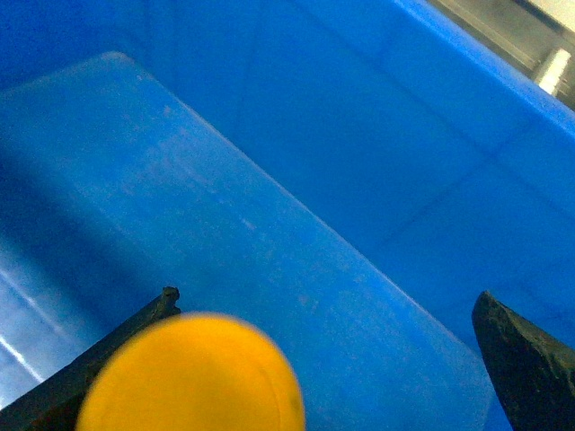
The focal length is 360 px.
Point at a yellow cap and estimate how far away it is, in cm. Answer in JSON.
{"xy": [199, 372], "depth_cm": 6.5}
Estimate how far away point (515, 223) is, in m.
0.185
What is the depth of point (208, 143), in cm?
28.8
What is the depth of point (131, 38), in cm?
28.5
